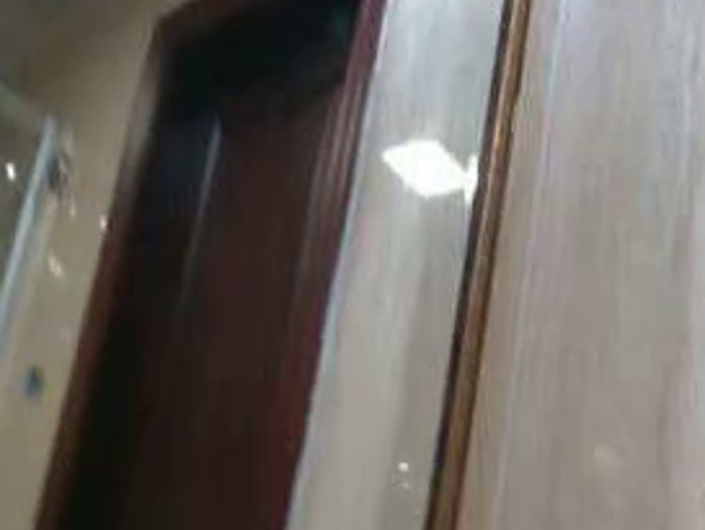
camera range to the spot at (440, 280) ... 110.3 centimeters
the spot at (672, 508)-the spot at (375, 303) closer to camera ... The spot at (672, 508)
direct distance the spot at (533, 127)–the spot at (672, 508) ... 42.0 centimeters
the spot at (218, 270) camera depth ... 138.2 centimeters
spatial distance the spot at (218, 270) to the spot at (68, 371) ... 32.4 centimeters
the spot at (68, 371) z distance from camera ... 147.2 centimeters
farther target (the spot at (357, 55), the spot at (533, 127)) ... The spot at (357, 55)
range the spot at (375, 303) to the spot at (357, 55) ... 31.1 centimeters
